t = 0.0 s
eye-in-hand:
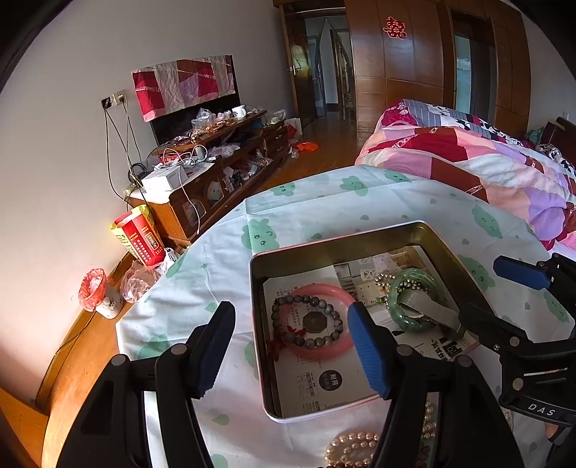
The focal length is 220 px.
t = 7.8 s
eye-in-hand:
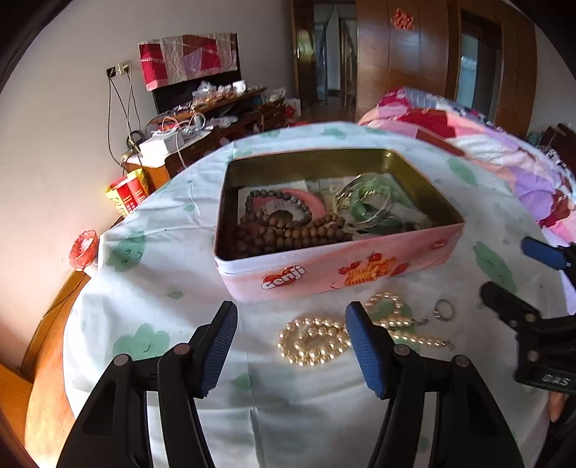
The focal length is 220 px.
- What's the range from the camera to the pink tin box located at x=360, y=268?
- 14.6cm or so.
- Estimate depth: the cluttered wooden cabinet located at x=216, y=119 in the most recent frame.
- Close to 119.0cm.
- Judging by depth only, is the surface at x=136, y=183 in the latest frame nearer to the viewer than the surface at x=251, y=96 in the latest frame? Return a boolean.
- true
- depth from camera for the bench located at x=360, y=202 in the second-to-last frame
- About 31.8cm.
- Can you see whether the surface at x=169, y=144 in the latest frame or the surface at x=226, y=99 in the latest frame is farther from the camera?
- The surface at x=226, y=99 in the latest frame, I'd say.
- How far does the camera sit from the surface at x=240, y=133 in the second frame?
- The surface at x=240, y=133 in the second frame sits about 147.1cm away.
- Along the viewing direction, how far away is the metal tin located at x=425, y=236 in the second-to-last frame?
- Roughly 21.8cm from the viewpoint.
